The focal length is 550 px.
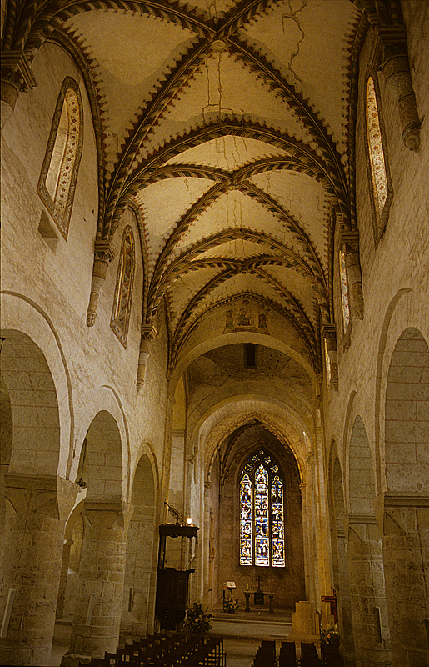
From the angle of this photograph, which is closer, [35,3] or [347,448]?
[35,3]

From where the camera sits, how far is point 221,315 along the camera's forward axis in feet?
58.7

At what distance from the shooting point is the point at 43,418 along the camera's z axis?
26.8 feet

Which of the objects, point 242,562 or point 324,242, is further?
point 242,562

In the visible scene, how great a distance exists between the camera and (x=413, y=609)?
687 cm

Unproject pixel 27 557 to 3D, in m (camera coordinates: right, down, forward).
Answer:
(-2.66, 3.19, 7.79)

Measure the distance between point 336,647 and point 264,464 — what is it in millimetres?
20836

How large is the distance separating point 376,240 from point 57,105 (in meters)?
5.08

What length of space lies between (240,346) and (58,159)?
13210 millimetres

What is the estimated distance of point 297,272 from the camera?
1414 centimetres

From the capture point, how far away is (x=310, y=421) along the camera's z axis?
19.6m

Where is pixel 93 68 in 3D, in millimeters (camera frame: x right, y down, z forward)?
(-2039, -4464, 9227)

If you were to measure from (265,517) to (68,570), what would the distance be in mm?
14830

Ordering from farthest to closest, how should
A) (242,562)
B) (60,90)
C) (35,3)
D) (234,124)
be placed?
(242,562)
(234,124)
(60,90)
(35,3)

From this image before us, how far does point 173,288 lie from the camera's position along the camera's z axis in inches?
638

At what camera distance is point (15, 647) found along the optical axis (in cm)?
739

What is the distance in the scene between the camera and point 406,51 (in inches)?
252

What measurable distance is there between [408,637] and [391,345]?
3.63 metres

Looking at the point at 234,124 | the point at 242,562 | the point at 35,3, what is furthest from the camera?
the point at 242,562

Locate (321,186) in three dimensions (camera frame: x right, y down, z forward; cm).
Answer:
(227, -313, 1162)

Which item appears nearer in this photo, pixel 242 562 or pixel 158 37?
pixel 158 37

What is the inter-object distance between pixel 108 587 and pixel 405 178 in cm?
943

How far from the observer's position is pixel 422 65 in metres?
5.80
